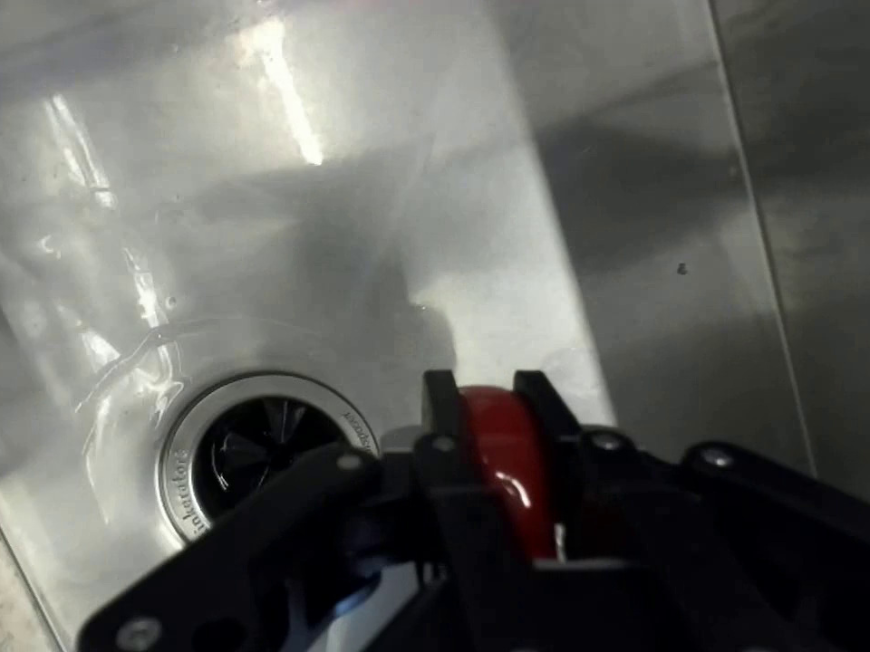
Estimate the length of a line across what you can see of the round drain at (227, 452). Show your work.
Actual span ≈ 10.9 cm
Edge pixels: (159, 484), (342, 399)
Span in the image = √((342 - 159)² + (484 - 399)²) = 202 px
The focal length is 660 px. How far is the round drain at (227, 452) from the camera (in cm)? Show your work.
Depth = focal length · actual span / span in the image = 660 · 10.9 / 202 = 35.6 cm
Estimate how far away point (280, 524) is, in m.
0.102
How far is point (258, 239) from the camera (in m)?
0.331
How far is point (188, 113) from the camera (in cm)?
31.6
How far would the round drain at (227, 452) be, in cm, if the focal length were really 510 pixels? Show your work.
Depth = focal length · actual span / span in the image = 510 · 10.9 / 202 = 27.5 cm
